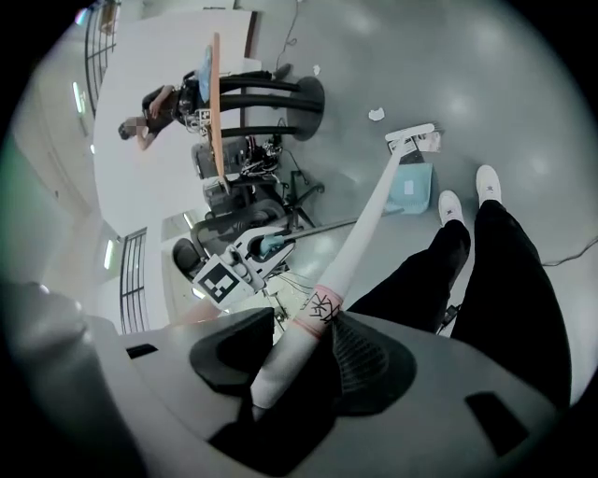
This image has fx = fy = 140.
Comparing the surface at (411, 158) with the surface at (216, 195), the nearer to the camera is the surface at (411, 158).
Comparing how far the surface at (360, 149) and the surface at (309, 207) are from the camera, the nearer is the surface at (360, 149).
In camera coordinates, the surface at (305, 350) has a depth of 0.079 m.
